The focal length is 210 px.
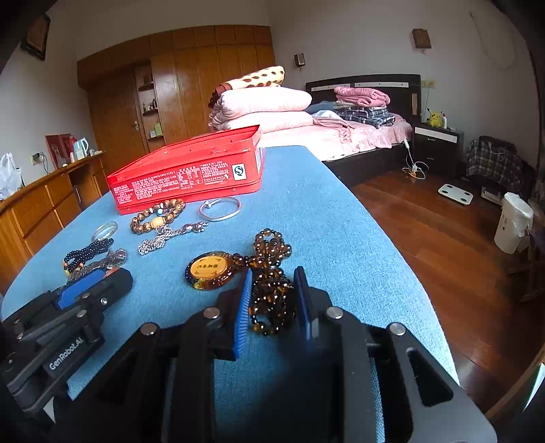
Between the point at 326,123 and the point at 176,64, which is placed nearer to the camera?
the point at 326,123

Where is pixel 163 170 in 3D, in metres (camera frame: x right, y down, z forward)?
(-0.146, -0.070, 0.245)

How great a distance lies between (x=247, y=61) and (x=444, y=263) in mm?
4054

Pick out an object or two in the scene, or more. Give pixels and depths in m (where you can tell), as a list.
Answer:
- amber bead necklace (270,290)
- red tin (187,173): 0.249 m

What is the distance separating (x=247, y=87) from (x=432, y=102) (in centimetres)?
192.7

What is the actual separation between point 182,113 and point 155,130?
54.3 centimetres

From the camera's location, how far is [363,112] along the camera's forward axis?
1.443 metres

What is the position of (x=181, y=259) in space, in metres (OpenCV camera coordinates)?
(-0.077, 0.030, 0.162)

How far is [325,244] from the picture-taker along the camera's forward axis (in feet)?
0.511

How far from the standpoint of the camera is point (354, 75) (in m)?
2.105

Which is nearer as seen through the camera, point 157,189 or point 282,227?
point 282,227

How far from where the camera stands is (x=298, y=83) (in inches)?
119.12

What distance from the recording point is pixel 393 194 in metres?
1.318

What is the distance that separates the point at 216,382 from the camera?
75 mm

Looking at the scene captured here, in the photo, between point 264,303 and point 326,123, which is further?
point 326,123

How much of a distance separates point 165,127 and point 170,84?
0.749 metres

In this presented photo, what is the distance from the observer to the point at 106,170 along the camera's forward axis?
5.933ft

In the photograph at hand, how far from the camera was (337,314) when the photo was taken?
0.236 ft
